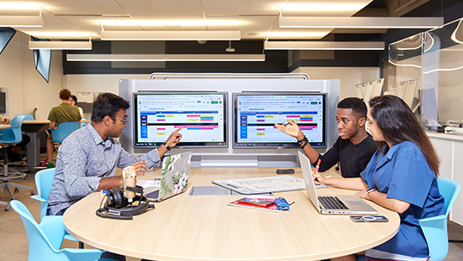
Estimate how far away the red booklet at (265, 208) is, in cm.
143.5
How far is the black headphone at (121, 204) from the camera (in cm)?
133.7
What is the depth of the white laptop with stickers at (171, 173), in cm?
155.7
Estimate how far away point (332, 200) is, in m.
1.423
